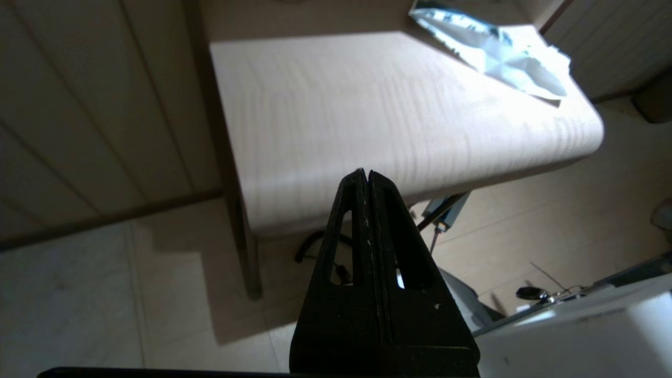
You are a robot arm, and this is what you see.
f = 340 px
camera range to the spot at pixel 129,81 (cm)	60.0
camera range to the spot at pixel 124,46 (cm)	53.7
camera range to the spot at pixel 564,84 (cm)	45.0
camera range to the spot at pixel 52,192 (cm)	82.4
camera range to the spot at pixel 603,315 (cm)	26.9
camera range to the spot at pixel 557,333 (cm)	31.5
